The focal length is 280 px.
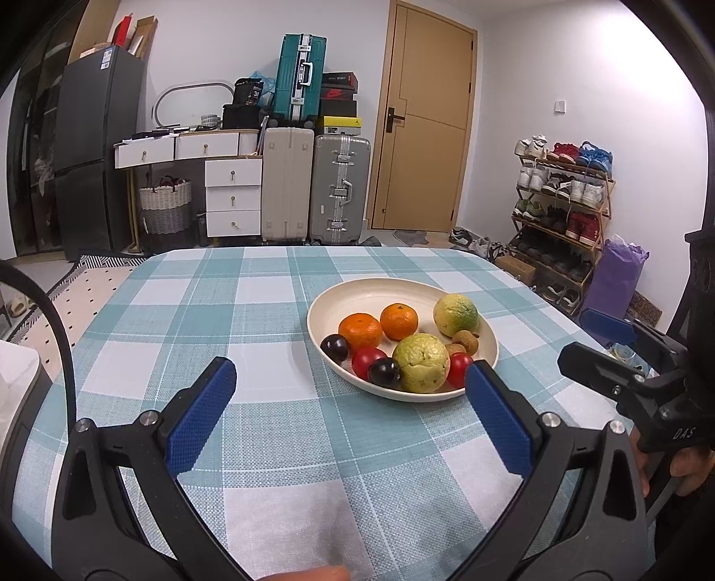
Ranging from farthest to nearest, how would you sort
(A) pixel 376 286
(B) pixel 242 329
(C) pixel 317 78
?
(C) pixel 317 78
(A) pixel 376 286
(B) pixel 242 329

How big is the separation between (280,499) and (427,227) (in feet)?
9.745

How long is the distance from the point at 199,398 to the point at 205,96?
231.3 centimetres

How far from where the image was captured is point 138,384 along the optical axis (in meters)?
0.206

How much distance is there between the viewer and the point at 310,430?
203mm

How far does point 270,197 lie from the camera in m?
1.816

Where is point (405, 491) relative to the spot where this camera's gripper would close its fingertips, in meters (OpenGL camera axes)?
(0.041, -0.120, -0.024)

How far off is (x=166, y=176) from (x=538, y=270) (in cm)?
287.5

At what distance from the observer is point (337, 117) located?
1.650m

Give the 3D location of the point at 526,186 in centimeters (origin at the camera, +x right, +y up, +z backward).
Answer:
(129.2, 68.8, -162.6)

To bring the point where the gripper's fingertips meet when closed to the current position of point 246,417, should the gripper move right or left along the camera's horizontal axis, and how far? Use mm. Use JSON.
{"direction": "left", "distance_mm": 89}

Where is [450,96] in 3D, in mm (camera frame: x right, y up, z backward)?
(1015, 1859, -2200)

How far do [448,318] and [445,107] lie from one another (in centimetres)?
277.3

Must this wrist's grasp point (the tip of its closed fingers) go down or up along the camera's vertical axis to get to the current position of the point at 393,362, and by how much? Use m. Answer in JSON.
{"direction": "down", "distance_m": 0.036}

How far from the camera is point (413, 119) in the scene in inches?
88.62

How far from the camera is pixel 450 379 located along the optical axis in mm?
243

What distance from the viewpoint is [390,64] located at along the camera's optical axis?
1.917 metres

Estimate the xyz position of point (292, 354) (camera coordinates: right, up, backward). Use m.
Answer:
(-0.062, -0.080, -0.284)

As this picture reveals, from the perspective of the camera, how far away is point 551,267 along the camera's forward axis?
60.64 inches

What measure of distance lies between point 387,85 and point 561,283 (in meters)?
2.184

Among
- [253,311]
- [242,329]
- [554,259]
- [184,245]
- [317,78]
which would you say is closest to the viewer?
[242,329]

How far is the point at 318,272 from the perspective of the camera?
462 millimetres

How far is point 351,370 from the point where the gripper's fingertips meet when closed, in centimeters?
14.2

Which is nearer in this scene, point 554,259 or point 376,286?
point 376,286

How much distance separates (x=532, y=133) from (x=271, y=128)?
6.997 ft

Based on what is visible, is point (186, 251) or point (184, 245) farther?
point (184, 245)
